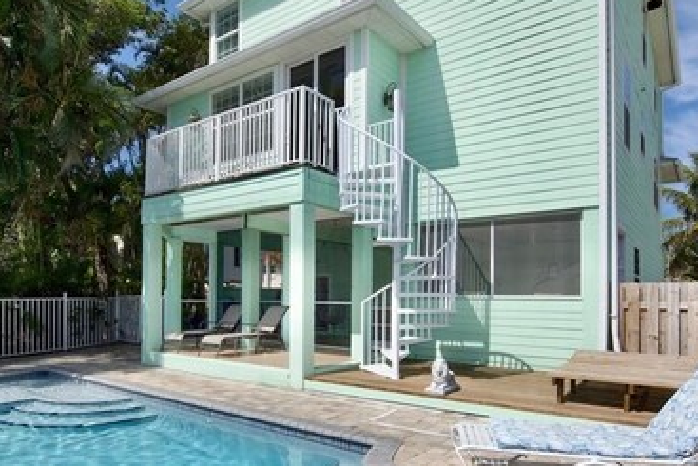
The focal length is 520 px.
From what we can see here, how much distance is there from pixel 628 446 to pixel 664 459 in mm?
247

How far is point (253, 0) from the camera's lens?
1303 cm

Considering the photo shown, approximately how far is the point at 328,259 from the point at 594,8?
8.33m

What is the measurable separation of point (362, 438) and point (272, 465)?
1050 millimetres

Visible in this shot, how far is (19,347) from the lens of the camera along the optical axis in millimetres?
12057

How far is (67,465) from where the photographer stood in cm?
535

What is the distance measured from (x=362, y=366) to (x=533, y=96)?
17.6 feet

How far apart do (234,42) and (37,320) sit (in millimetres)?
8612

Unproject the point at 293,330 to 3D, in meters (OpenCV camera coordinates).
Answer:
(-0.92, 1.61, 8.20)

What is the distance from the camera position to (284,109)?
28.6ft

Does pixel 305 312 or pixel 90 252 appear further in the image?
pixel 90 252

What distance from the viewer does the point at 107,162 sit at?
638 inches

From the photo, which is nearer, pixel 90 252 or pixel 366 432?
pixel 366 432

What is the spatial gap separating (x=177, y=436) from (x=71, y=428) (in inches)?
62.0

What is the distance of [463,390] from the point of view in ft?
22.7

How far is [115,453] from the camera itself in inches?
228

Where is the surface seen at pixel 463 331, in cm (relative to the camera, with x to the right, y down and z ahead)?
(203, 183, 929)

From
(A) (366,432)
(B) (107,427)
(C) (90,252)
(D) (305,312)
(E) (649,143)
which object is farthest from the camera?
(C) (90,252)

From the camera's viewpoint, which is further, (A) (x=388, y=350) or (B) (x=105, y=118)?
(B) (x=105, y=118)

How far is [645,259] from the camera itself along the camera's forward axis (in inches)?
461

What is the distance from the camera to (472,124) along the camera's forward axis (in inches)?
376

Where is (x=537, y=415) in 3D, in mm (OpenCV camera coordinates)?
(2198, 2174, 5986)

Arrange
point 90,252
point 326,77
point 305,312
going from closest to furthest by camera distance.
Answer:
point 305,312, point 326,77, point 90,252
